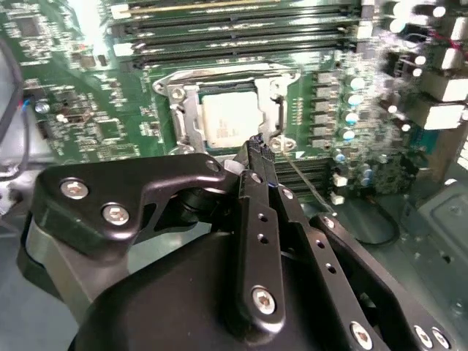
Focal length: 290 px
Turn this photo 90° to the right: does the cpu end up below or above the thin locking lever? above
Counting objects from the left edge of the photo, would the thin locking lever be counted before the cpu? no
